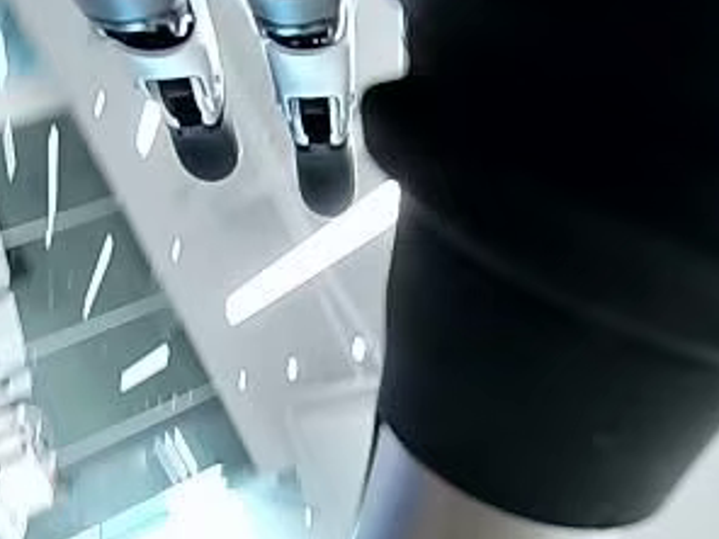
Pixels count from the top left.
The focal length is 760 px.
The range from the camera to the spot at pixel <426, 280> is 69 mm.
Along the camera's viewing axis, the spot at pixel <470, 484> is 72 mm out.
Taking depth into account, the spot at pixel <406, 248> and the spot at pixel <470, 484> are 24 mm apart.
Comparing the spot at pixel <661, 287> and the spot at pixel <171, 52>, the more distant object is the spot at pixel <171, 52>.
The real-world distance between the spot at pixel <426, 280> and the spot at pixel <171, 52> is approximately 82 mm.
